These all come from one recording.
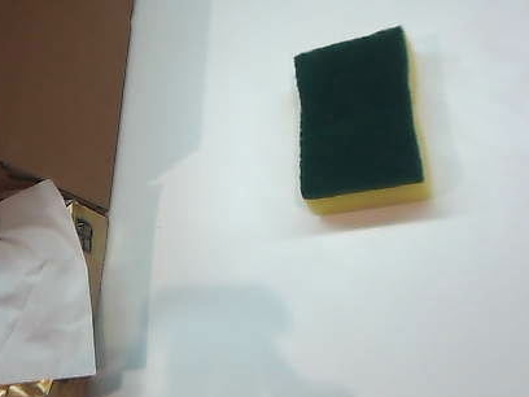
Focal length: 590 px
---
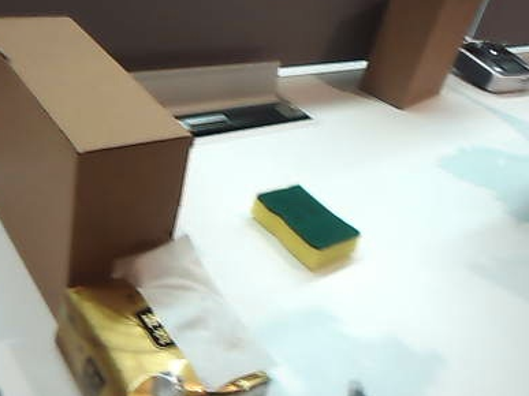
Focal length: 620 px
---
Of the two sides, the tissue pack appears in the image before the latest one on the left.
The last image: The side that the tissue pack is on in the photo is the left.
